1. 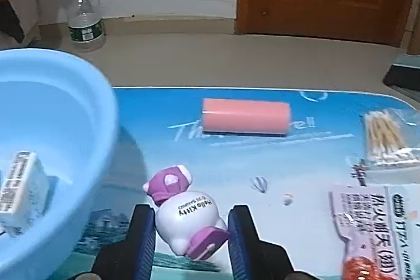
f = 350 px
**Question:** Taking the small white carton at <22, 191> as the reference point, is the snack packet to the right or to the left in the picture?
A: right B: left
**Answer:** A

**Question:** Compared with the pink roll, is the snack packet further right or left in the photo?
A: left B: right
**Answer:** B

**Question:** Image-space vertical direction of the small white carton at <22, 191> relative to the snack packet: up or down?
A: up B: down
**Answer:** A

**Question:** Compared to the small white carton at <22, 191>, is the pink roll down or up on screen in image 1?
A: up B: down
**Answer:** A

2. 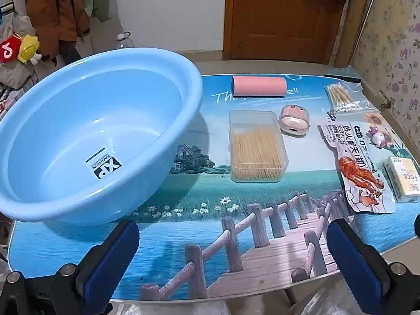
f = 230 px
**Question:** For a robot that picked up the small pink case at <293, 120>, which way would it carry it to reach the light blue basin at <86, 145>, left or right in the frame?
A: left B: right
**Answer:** A

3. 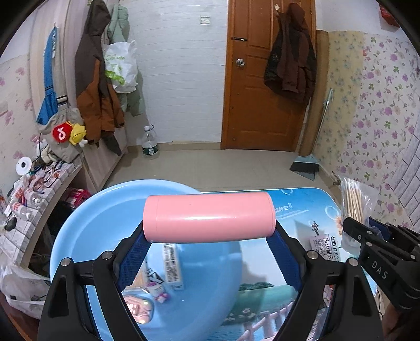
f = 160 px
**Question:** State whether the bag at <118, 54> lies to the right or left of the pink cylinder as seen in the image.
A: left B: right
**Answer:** A

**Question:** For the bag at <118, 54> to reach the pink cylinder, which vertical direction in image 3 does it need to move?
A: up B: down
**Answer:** B

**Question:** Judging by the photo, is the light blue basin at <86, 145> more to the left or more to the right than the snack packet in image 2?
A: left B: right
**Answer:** A

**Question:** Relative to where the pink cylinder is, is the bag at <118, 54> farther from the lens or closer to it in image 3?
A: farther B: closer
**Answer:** A

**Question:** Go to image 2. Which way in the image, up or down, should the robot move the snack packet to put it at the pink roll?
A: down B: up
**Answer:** B

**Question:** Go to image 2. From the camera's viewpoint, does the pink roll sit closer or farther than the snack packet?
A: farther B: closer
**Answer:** A

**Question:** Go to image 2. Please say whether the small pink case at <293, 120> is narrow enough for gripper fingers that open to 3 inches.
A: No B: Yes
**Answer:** B

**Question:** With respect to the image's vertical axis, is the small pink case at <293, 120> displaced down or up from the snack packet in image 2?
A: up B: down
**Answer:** A

